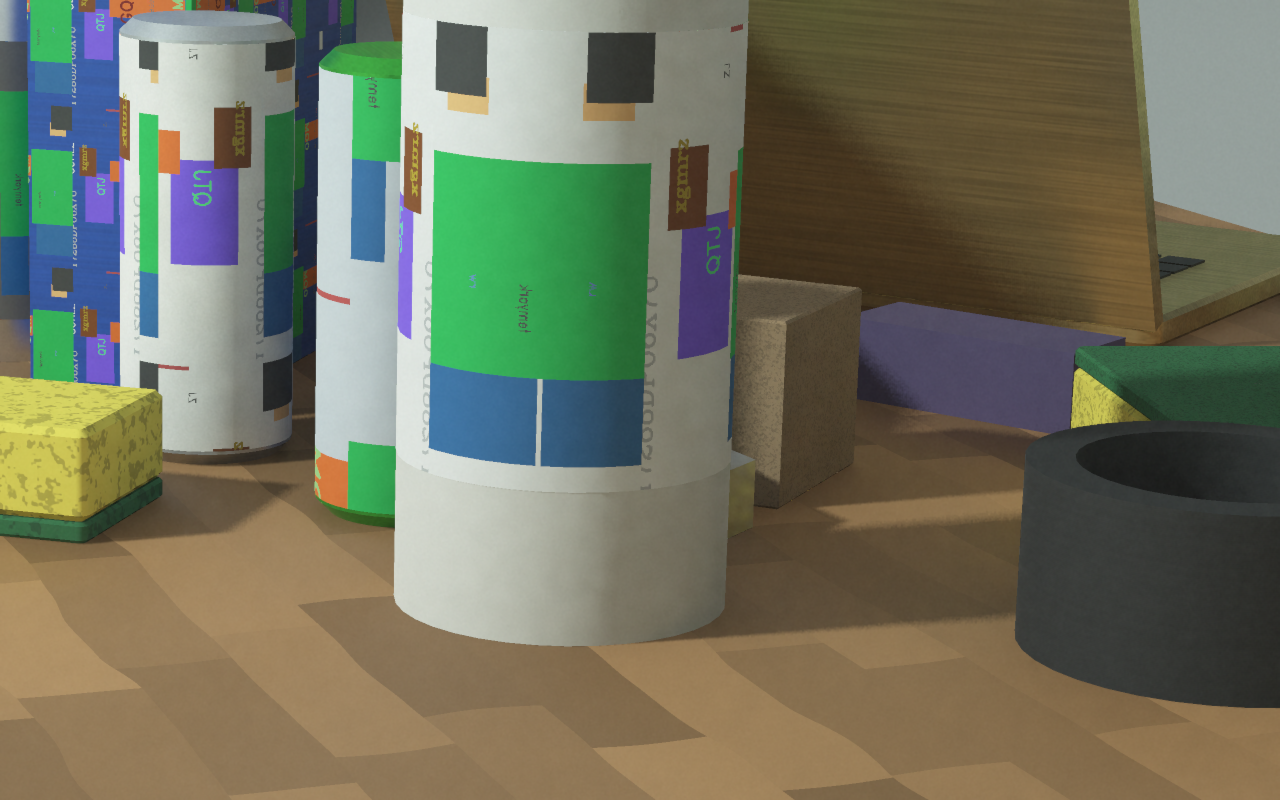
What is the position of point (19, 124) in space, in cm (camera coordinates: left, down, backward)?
(21.3, -9.4, -110.0)

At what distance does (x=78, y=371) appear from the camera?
1.038 m

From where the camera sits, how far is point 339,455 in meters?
0.915

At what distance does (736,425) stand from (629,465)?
0.151 metres

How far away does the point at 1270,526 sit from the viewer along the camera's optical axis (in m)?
0.769

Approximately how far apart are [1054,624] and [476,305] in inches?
6.48

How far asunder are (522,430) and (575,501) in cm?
2.2

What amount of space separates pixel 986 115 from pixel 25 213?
1.151ft

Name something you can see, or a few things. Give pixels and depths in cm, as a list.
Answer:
- block (971, 365): 107.4 cm

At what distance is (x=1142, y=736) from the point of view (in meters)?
0.755

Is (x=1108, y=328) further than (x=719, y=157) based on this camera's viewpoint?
Yes

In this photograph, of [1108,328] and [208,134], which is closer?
[208,134]

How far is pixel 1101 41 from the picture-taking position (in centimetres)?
114.4

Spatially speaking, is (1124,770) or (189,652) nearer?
(1124,770)

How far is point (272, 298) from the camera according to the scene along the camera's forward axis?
0.979 m

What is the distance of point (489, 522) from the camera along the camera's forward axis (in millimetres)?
807

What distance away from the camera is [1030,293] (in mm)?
1217

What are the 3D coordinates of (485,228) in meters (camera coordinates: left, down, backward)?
(0.038, -0.042, -0.792)
